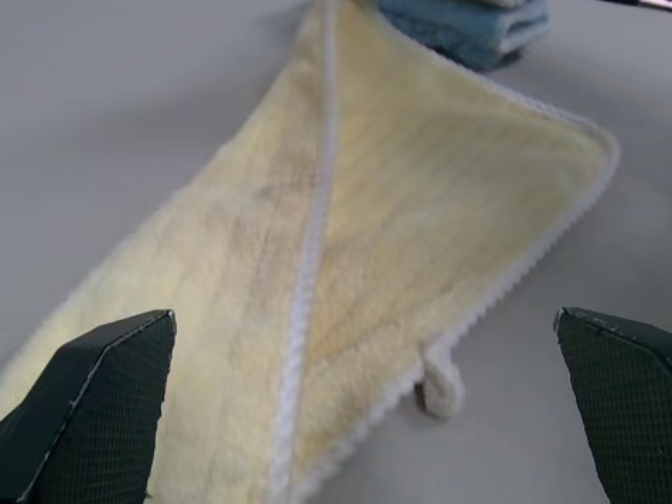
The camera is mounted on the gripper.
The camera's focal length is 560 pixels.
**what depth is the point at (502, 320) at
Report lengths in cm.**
About 21.3 cm

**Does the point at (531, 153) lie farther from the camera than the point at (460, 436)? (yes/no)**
Yes

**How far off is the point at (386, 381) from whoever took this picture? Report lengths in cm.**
About 17.9 cm

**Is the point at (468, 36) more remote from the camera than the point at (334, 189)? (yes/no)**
Yes

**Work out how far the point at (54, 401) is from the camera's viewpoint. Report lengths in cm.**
About 6.4 cm

